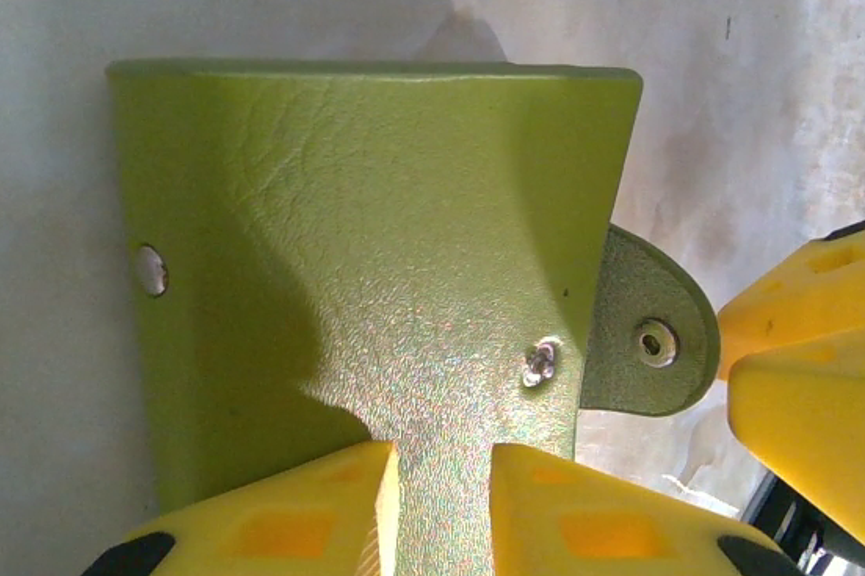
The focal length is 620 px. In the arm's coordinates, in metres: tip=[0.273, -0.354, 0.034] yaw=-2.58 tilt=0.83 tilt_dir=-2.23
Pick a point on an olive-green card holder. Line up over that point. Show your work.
Olive-green card holder: at (370, 226)
Spot straight below the gripper: (420, 460)
Offset right in the image ≈ -0.011 m
Offset up in the image ≈ 0.039 m
Image right, in the arm's axes = (cos(yaw), sin(yaw)) = (cos(-2.58), sin(-2.58)) = (-0.846, -0.533)
Image up, in the arm's axes = (-sin(yaw), cos(yaw)) = (0.533, -0.846)
Move = offset right × image right + offset up × image up = -0.011 × (-0.846, -0.533) + 0.039 × (0.533, -0.846) = (0.030, -0.027) m
New position = tip + move = (0.273, -0.354) + (0.030, -0.027) = (0.303, -0.381) m
Distance to move = √(0.030² + (-0.027)²) = 0.040 m
Lined up before moving (within 0.02 m)? 0.040 ≥ 0.02, so no
